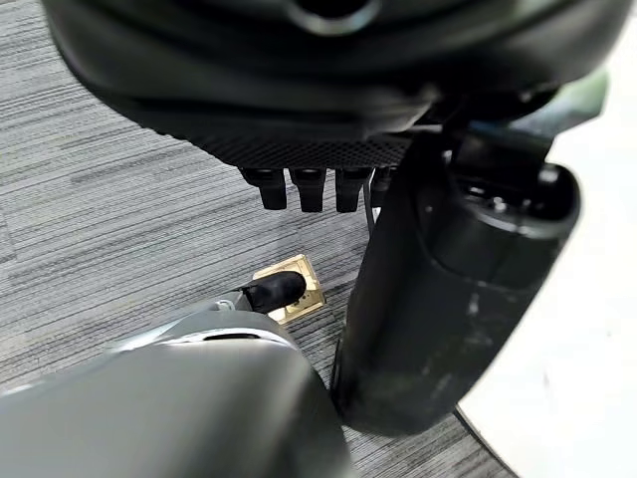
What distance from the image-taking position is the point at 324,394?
0.305 feet

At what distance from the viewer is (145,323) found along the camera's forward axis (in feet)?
1.826

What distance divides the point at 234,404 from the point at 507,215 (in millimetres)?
77

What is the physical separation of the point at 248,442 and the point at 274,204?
116mm

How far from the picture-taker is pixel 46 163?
0.577m

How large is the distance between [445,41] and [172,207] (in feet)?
2.148

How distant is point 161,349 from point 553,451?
0.980 feet

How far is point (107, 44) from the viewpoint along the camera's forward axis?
0.044 metres

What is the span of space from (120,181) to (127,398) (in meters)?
0.657

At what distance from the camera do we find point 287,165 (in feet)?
0.289

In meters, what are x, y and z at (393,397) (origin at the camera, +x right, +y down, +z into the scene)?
(0.012, 0.030, 0.063)

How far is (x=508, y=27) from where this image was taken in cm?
3.8

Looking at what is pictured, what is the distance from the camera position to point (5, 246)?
1.777 ft

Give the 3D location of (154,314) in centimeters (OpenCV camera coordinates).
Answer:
(-33.5, 11.3, 56.1)

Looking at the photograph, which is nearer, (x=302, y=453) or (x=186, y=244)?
(x=302, y=453)

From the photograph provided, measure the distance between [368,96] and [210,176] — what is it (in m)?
0.643

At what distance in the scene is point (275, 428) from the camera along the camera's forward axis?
0.078 metres

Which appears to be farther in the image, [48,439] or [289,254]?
[289,254]

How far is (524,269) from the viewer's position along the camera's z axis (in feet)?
0.151

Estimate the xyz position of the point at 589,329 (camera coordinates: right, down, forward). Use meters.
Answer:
(0.220, 0.066, 0.264)

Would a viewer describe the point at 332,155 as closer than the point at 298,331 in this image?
Yes
